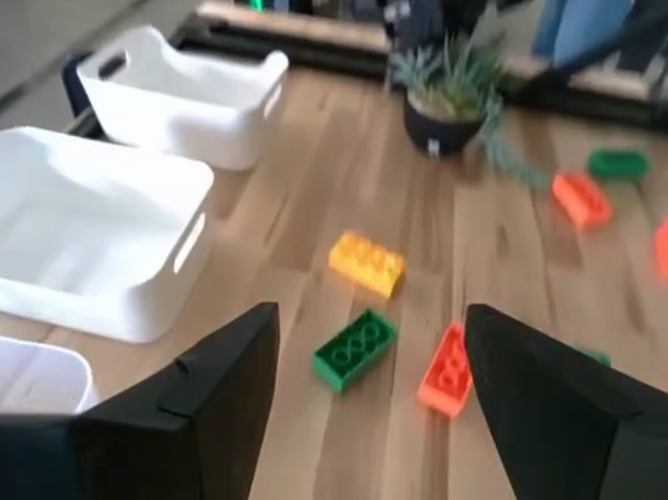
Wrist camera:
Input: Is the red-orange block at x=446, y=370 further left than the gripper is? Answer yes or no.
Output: no
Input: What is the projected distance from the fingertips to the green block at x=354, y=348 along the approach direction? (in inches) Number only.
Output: 8.4
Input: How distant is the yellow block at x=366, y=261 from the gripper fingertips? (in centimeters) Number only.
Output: 30.6
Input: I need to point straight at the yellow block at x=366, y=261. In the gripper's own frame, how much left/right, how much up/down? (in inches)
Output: 0.5 right, 3.9 down
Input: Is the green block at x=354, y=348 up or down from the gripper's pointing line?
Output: down
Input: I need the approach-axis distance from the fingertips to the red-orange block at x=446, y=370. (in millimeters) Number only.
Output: 199
